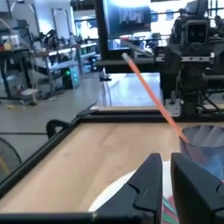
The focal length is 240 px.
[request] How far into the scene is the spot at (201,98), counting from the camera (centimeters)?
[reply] Around 70.1 cm.
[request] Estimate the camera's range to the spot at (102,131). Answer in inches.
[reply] Around 28.2 in.
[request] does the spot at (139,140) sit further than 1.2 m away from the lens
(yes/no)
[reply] No.
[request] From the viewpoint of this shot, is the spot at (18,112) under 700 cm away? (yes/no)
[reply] Yes.
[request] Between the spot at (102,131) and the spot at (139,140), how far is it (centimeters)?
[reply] Around 13.5 cm.
